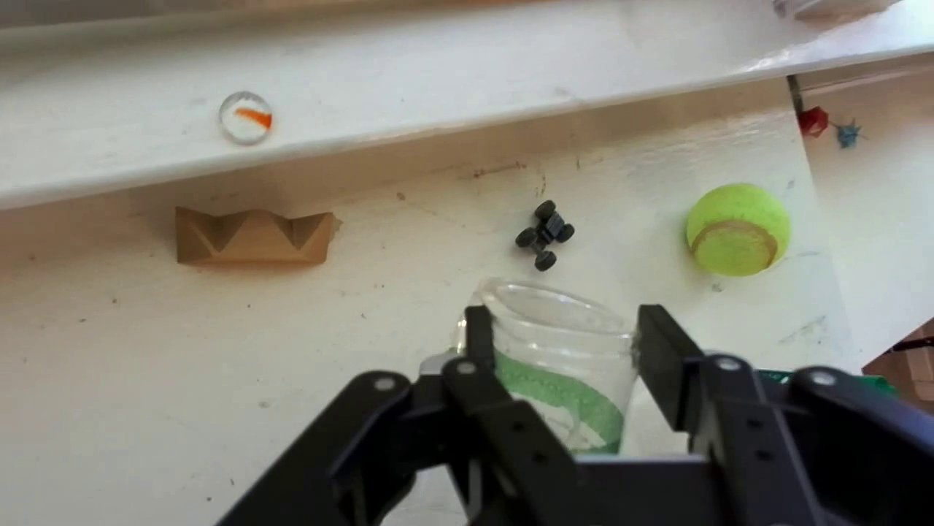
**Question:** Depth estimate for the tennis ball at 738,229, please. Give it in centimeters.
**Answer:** 33.7 centimeters

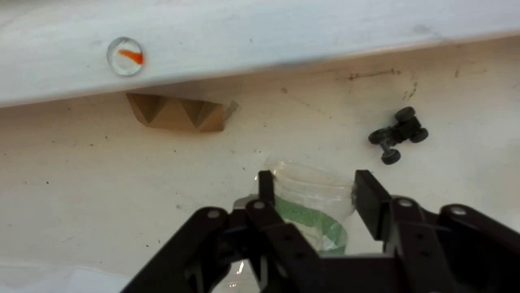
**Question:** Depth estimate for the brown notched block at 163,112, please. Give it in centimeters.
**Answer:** 20.0 centimeters

